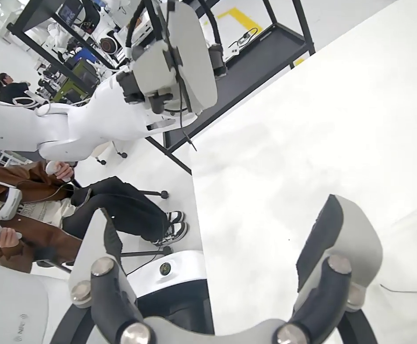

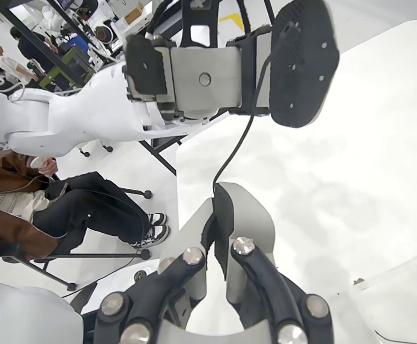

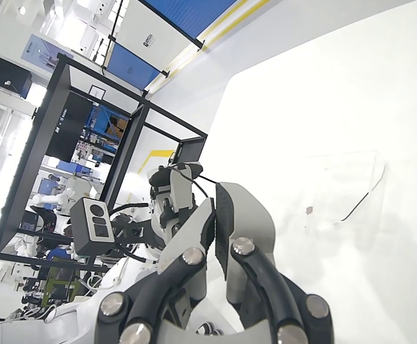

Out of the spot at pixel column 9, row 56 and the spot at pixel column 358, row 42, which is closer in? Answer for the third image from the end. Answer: the spot at pixel column 358, row 42
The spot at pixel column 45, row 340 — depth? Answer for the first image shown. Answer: approx. 31.6 cm
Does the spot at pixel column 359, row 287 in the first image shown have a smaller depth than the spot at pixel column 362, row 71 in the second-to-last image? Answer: yes
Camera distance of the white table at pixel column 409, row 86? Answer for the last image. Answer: approx. 25.7 cm
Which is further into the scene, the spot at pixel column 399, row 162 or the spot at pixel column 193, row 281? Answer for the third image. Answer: the spot at pixel column 399, row 162
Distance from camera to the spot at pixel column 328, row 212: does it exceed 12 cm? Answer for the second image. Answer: yes
